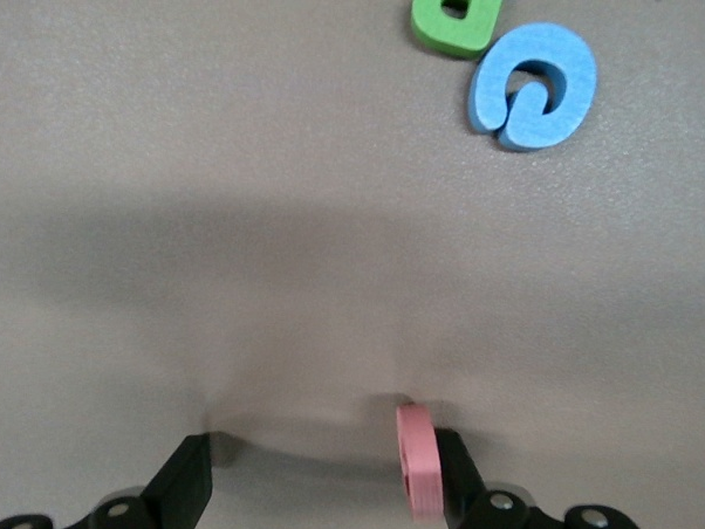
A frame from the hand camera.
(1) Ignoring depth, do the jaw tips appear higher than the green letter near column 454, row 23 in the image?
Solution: No
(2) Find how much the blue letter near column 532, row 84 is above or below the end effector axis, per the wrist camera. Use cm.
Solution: Up: 11.7 cm
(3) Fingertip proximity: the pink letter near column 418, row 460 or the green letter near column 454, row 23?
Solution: The pink letter
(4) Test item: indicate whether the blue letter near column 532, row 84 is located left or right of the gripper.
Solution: Right
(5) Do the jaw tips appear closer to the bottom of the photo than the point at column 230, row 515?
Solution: No
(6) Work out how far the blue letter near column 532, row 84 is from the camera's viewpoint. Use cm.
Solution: About 12.0 cm
